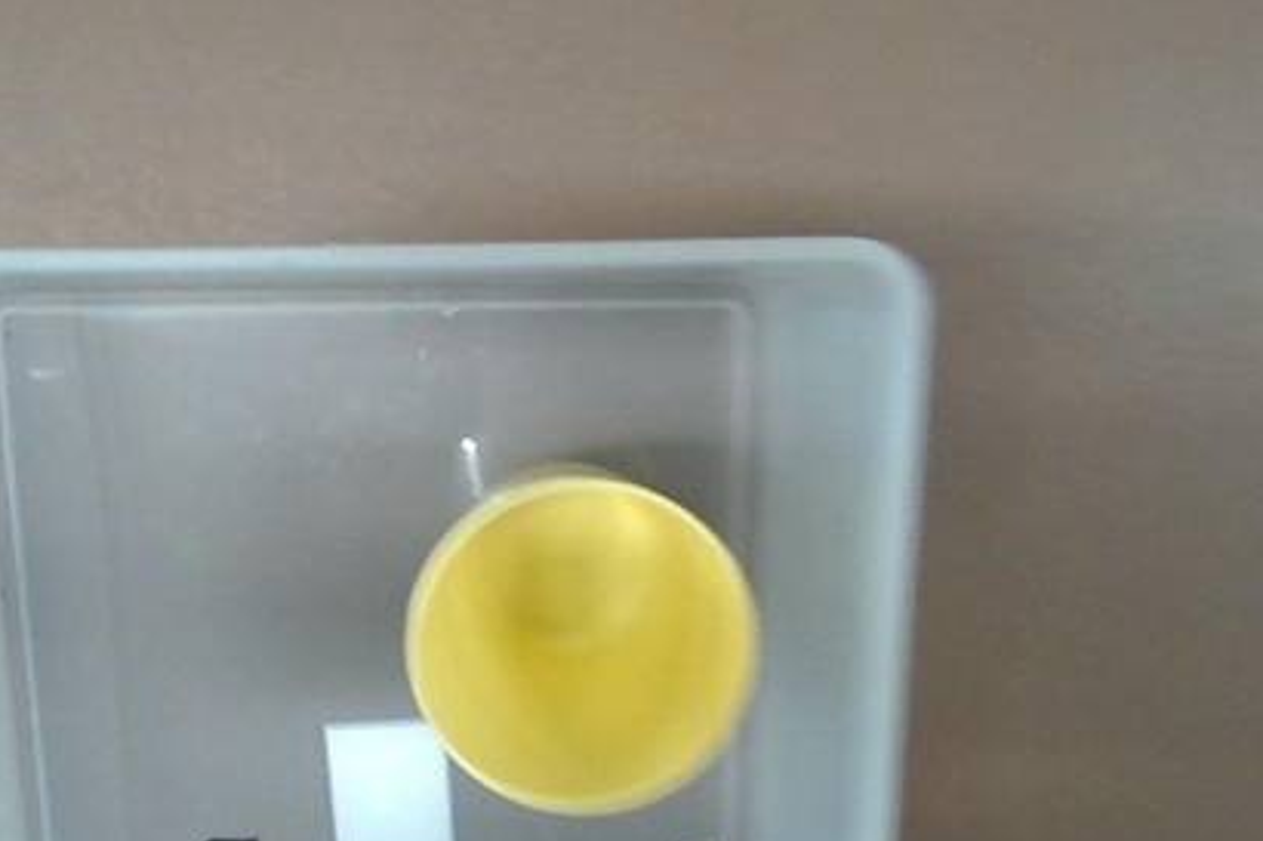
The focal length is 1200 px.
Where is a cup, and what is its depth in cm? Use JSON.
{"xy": [580, 639], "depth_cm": 34.8}
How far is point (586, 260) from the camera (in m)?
0.236
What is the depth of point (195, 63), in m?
0.320
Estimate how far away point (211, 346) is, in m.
0.334
